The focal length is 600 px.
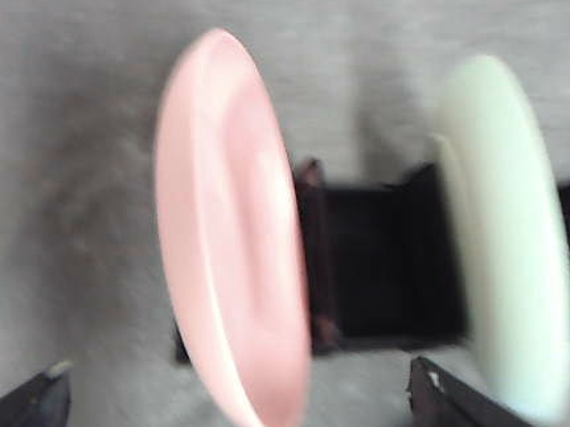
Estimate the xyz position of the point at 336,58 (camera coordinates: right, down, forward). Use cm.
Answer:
(4.0, -12.0, 47.5)

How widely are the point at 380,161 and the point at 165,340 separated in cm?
20.9

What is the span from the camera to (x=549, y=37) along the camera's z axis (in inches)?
21.88

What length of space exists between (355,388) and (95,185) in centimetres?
21.7

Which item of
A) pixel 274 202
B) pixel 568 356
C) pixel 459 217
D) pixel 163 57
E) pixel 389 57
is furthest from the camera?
pixel 389 57

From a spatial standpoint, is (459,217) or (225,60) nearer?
(225,60)

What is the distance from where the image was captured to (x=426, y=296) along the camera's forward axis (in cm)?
39.9

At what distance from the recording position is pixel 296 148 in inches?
17.34

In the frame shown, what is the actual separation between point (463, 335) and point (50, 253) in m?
0.251

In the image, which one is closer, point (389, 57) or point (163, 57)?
point (163, 57)

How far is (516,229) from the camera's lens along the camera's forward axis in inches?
10.56

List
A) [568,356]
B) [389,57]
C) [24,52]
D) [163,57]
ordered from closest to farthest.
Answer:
1. [568,356]
2. [24,52]
3. [163,57]
4. [389,57]

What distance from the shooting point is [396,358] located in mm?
418

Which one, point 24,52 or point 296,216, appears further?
point 24,52

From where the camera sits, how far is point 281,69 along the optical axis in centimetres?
45.5

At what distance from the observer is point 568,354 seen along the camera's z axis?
274mm

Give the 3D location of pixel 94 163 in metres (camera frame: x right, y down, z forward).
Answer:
(-0.124, -0.033, 0.387)

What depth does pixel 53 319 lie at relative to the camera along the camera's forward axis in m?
0.351

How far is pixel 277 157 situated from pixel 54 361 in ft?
0.583

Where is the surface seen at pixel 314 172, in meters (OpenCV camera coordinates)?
(0.017, -0.024, 0.355)

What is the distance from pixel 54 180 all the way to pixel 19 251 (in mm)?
51

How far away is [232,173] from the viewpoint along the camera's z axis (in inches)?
12.85

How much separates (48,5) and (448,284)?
32.2cm
